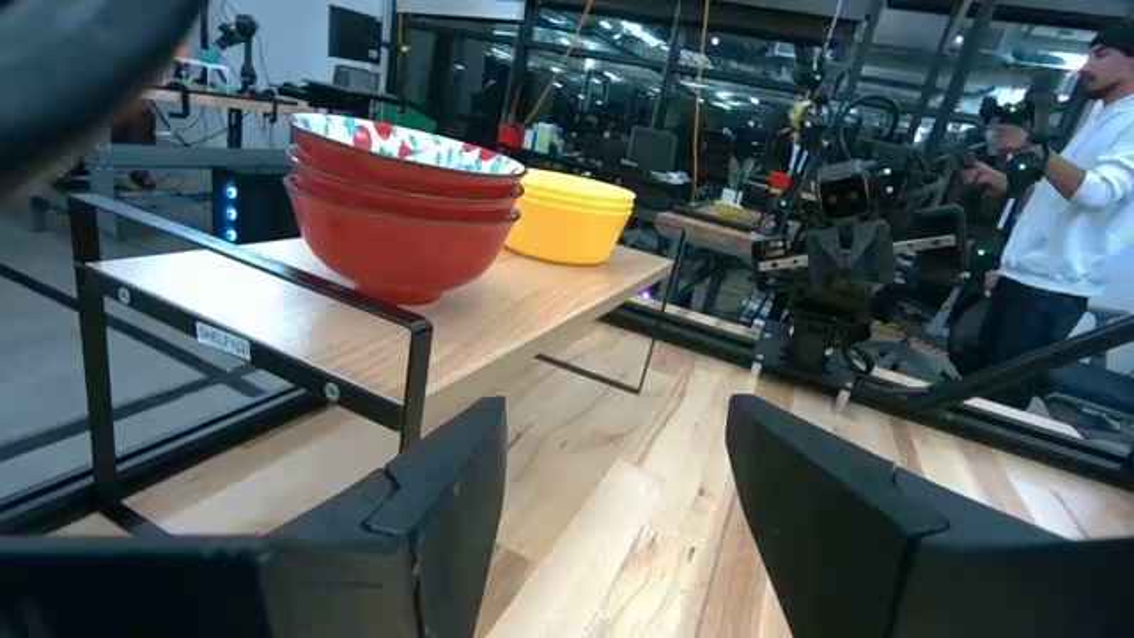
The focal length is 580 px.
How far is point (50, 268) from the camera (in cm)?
258.0
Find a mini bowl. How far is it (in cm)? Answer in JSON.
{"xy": [351, 194], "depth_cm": 24.6}
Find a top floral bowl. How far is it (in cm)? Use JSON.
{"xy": [419, 167], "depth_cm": 24.2}
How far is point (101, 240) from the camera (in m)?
0.270
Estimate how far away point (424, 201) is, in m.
0.249
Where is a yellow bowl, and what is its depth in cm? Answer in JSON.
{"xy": [560, 233], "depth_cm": 43.9}
